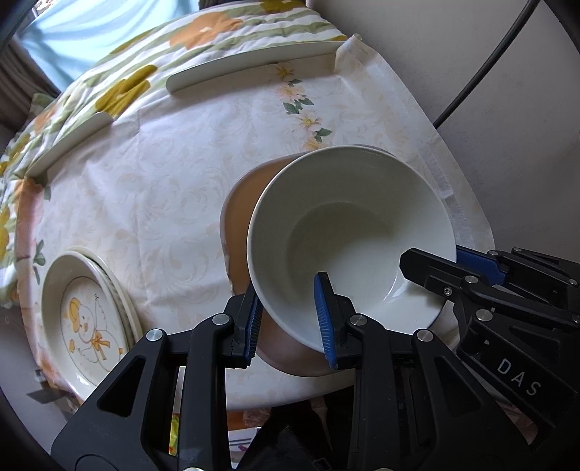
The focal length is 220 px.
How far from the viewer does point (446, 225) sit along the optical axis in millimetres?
109

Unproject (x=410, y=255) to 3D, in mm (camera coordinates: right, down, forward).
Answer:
(68, 18, 113)

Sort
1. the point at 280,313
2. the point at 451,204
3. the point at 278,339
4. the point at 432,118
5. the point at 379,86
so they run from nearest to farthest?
the point at 280,313
the point at 278,339
the point at 451,204
the point at 379,86
the point at 432,118

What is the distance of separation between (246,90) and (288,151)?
4.53 inches

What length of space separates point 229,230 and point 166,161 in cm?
14.3

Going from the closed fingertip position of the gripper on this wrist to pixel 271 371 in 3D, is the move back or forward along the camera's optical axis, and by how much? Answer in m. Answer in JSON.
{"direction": "forward", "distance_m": 0.030}

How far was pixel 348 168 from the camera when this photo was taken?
0.127 meters

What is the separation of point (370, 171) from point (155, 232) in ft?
0.634

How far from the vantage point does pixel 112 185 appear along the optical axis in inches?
7.99

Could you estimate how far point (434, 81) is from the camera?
448mm

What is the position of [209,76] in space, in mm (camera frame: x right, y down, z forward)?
(-115, -206, 247)

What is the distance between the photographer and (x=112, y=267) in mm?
176

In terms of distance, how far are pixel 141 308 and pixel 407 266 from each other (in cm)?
23.1

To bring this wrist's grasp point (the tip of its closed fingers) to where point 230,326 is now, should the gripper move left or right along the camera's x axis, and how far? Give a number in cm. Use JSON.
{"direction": "left", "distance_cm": 2.2}

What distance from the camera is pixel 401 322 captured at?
10.6 centimetres

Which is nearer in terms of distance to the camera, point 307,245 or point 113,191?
point 307,245

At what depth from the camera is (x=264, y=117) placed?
230 mm

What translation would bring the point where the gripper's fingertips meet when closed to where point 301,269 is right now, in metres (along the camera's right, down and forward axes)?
(0.006, -0.007, 0.004)

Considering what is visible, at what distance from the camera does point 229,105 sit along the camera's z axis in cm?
23.7

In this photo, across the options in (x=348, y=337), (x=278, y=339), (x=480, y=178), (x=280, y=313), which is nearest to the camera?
(x=348, y=337)

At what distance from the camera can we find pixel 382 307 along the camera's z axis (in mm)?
124

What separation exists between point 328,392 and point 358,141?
252mm

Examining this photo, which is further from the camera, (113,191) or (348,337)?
(113,191)

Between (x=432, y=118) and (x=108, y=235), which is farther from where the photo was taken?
(x=432, y=118)

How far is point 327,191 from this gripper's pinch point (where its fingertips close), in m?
0.059

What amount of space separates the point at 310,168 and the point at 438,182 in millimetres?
139

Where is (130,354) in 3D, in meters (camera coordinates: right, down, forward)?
(-0.055, 0.045, 0.051)
